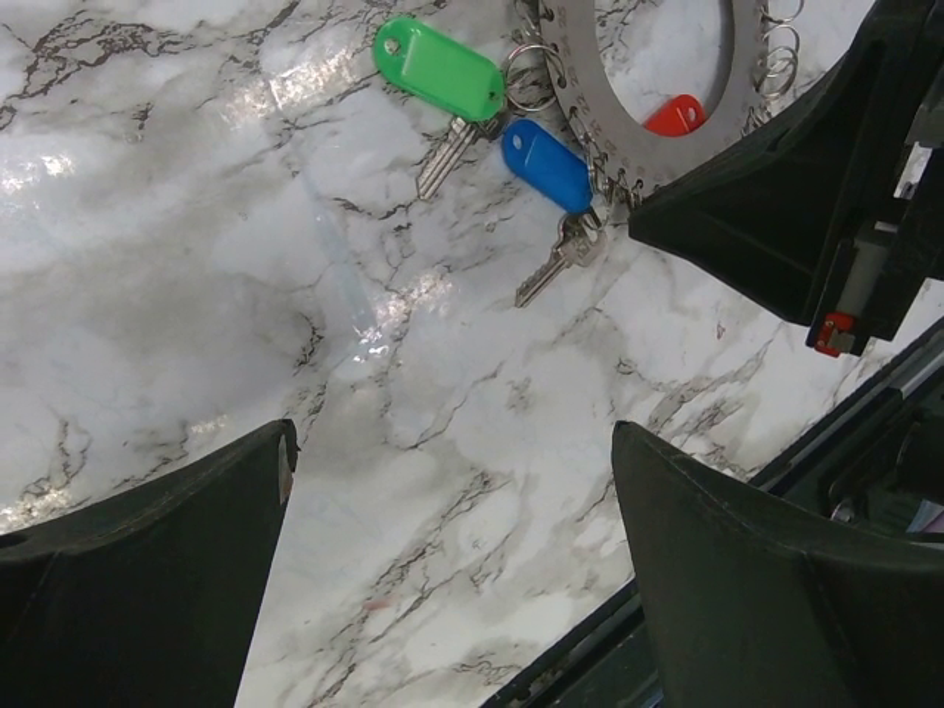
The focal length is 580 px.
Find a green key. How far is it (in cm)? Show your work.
Location: (424, 62)
Edge pixels: (377, 37), (501, 104)
Size in pixels = √((501 - 377)² + (104 - 37)²) = 141 px
Real size ≈ 4.9 cm
Distance from the camera = focal length × real size / size in pixels = 580 × 4.9 / 141 = 20.2 cm
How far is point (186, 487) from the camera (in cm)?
9.7
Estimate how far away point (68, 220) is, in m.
0.160
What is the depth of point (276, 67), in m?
0.177
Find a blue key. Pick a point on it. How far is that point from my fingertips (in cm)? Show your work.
Where the fingertips would meet: at (451, 434), depth ≈ 14.9 cm
Blue key: at (542, 161), depth ≈ 22.5 cm
Forward = object depth - fingertip depth = 22.5 - 14.9 = 7.6 cm
Right of the fingertips ≈ 3.2 cm
Down from the fingertips ≈ -9.6 cm
Total distance = √(forward² + right² + down²) = √(7.6² + 3.2² + (-9.6)²) = 12.7 cm
